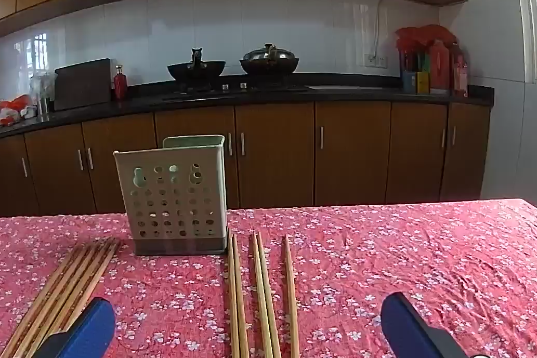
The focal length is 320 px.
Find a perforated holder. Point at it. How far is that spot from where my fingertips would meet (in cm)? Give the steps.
Where the fingertips would meet: pixel (251, 294), depth ≈ 12.9 cm
Perforated holder: pixel (172, 186), depth ≈ 38.0 cm
Forward = object depth - fingertip depth = 38.0 - 12.9 = 25.1 cm
Right of the fingertips ≈ -9.3 cm
Down from the fingertips ≈ -6.1 cm
Distance = sqrt(forward^2 + right^2 + down^2) = sqrt(25.1^2 + (-9.3)^2 + (-6.1)^2) = 27.5 cm
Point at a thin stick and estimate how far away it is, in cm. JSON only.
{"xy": [267, 291], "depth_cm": 33.3}
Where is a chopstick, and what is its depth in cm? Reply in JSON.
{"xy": [236, 249], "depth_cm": 41.9}
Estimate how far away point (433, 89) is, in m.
1.69
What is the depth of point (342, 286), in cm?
34.0
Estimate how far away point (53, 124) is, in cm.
138.8
